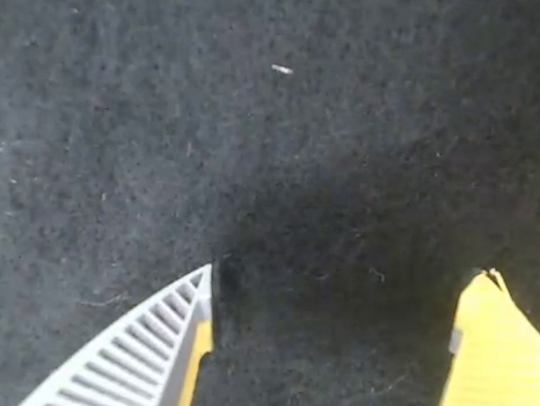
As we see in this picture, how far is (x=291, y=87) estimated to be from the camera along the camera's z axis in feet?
0.369

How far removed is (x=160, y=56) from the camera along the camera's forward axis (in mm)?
109

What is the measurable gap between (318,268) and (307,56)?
4.9 centimetres

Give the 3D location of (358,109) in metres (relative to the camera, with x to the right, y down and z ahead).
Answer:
(0.019, -0.020, 0.114)

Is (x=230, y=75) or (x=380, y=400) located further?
(x=380, y=400)

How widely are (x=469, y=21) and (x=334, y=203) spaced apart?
4.7 centimetres

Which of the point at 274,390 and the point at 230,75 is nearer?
the point at 230,75

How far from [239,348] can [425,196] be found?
58 mm

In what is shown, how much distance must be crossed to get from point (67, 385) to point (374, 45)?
87 millimetres

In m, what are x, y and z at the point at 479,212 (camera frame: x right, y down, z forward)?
(0.047, 0.002, 0.123)

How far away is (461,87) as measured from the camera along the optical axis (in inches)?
4.49

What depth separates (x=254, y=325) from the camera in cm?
12.9

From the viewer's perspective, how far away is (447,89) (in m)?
0.114

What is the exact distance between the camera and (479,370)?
0.097 metres

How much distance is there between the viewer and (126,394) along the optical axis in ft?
0.283

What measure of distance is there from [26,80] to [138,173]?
0.099ft

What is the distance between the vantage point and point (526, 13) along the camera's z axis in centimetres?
11.0

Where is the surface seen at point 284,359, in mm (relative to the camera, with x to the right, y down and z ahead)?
(4, 39, 133)

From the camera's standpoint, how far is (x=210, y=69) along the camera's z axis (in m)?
0.110

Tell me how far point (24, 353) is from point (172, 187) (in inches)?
2.27
